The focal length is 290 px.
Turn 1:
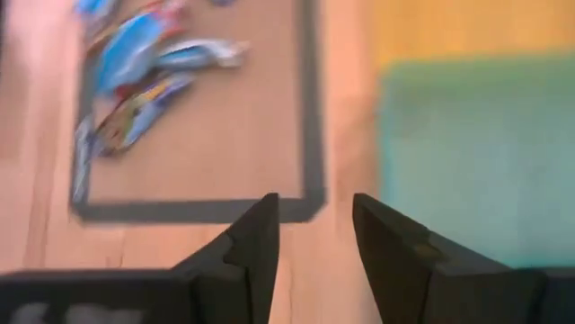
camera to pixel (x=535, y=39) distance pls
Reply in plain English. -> 314 millimeters from the camera.
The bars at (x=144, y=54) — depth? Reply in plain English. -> Estimated at 302 millimeters.
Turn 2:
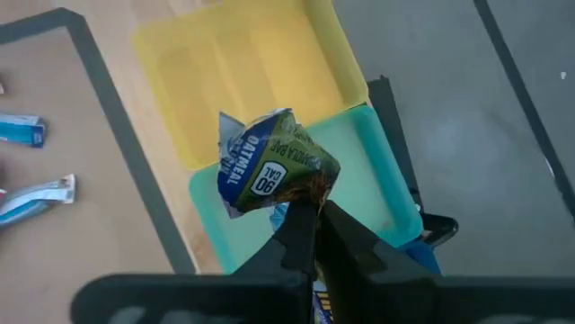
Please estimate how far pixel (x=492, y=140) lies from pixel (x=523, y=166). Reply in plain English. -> ~207 millimeters
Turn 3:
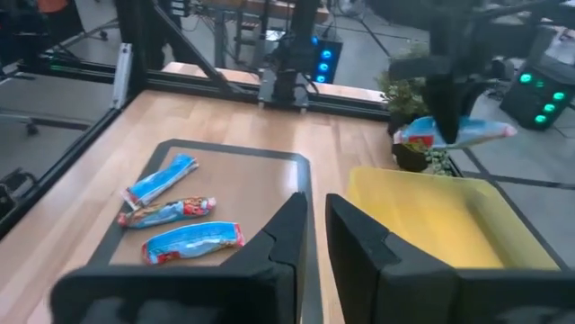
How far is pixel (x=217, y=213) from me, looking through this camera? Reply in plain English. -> Maybe 450 millimeters.
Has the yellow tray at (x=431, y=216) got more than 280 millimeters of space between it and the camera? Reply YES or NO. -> YES
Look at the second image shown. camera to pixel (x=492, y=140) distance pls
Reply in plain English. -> 1412 millimeters from the camera.
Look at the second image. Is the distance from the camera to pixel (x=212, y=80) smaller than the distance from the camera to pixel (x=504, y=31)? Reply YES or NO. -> YES
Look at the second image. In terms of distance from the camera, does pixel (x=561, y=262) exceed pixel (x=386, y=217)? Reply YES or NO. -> YES
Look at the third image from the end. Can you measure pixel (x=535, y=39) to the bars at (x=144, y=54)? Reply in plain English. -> About 425 millimeters, straight-line.
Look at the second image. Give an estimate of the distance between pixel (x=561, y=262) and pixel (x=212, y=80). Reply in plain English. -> I'd say 1881 millimeters.
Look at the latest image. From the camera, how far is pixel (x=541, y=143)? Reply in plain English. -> Approximately 3203 millimeters.
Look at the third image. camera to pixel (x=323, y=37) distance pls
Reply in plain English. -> Roughly 2979 millimeters from the viewpoint.
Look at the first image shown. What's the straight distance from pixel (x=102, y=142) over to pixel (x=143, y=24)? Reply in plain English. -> Approximately 132 millimeters.
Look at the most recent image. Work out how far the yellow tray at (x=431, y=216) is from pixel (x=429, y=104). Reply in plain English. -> Just about 242 millimeters.
